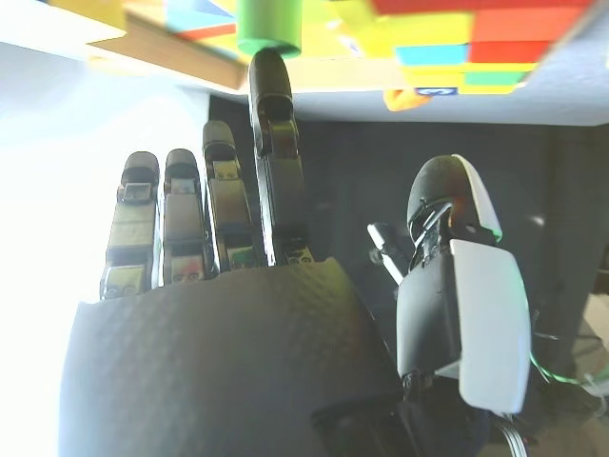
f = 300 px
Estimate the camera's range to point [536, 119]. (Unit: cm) 50.0cm.
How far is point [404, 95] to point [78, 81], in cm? 36.9cm.
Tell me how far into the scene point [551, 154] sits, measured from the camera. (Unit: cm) 73.0cm.
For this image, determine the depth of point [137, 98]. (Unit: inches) 14.9in.
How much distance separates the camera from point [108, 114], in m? 0.364m.
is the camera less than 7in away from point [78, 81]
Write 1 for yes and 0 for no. 0
